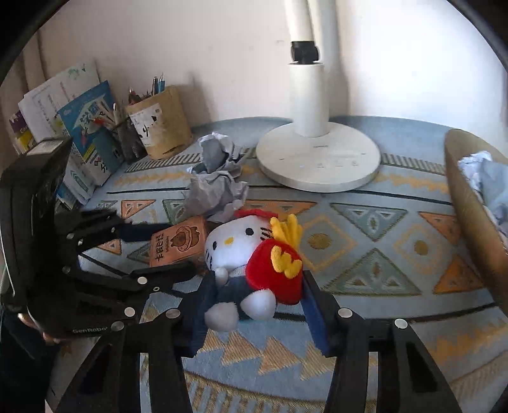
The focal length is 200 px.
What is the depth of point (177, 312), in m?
0.075
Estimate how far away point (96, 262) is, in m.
0.194
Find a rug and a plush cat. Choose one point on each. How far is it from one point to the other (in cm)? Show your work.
Rug: at (383, 246), depth ~ 14.3 cm
Plush cat: at (256, 234), depth ~ 11.7 cm
Gap in the image plane ~ 11.1 cm
Depth gap = 14.3 - 11.7 = 2.6 cm
Straight-line distance = sqrt(gap in the image plane**2 + depth gap**2) = sqrt(11.1**2 + 2.6**2) = 11.4 cm
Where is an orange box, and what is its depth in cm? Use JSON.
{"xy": [170, 250], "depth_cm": 14.5}
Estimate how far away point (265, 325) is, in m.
0.125
